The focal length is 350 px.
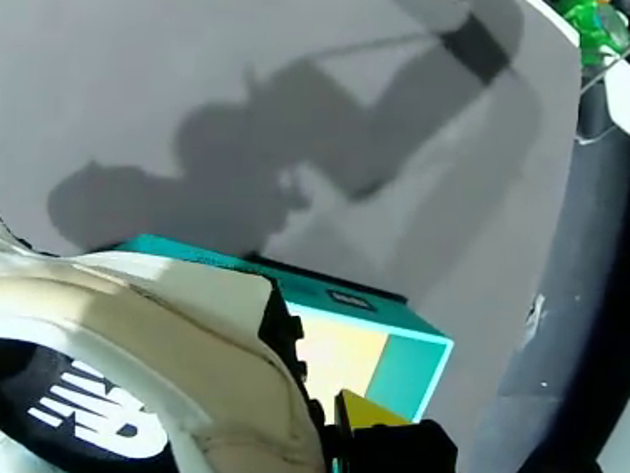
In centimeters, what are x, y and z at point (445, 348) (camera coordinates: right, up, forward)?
(14.6, -12.4, 36.4)

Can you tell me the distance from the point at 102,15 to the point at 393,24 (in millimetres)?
418

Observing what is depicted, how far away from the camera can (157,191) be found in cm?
41.2

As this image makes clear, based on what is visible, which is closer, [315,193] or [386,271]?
[315,193]

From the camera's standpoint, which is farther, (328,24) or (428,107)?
(428,107)

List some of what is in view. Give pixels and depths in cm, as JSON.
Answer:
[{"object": "teal box", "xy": [378, 350], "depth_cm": 49.3}]

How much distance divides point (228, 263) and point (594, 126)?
7.055 feet

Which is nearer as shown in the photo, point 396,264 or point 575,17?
point 396,264

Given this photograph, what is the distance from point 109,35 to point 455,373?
2.463 ft

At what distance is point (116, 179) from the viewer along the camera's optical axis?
39.8 centimetres

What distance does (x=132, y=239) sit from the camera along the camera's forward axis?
396 mm

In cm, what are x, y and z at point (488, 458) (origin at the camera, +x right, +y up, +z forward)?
(105.9, -133.8, 164.7)

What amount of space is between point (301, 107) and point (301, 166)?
77 millimetres

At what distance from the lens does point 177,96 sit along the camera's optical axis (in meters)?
0.402

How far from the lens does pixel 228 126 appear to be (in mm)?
420

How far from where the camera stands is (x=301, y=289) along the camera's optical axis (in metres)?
0.380

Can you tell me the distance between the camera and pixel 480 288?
526mm

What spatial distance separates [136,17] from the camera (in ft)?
1.218
